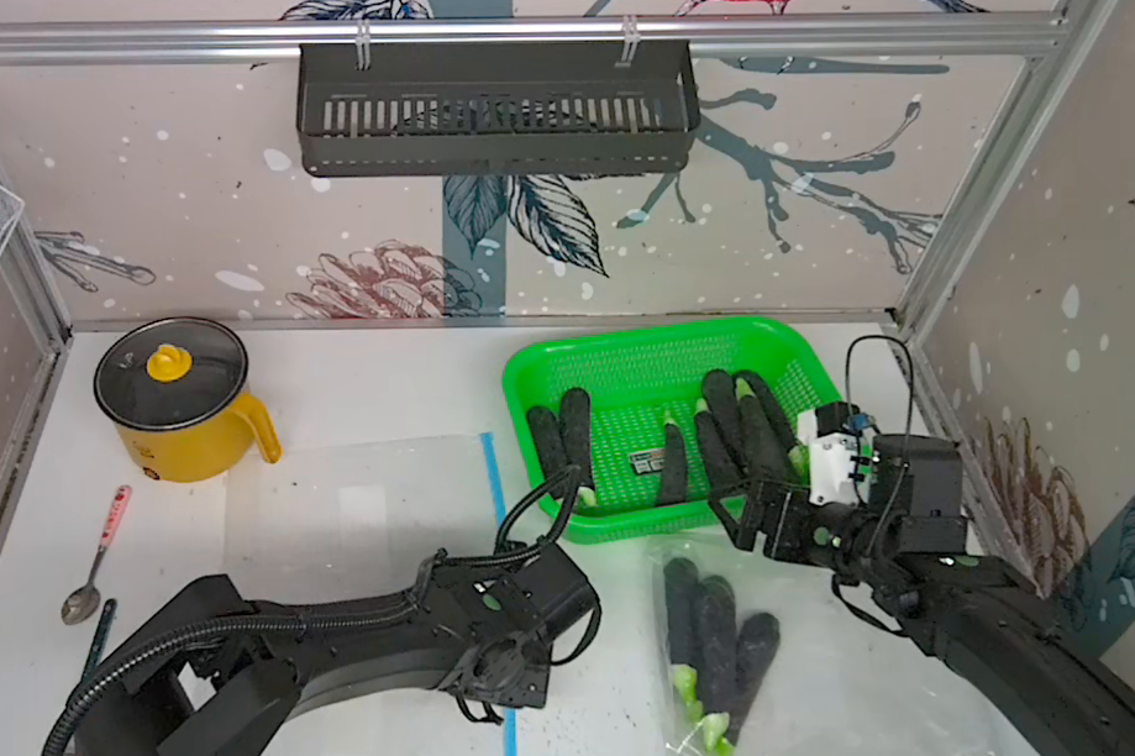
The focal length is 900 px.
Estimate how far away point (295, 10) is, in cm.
95.6
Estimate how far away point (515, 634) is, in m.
0.669
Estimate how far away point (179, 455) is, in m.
1.028
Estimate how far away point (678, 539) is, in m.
0.980
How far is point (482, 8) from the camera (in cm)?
96.1
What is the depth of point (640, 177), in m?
1.107
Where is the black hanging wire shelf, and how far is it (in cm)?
(431, 111), 108.3 cm
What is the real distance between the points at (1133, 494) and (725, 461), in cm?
37.7
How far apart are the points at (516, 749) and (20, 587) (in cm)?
56.9
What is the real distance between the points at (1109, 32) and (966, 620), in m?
0.701
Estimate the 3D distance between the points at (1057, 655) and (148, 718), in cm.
53.0
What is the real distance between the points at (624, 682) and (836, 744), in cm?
19.9
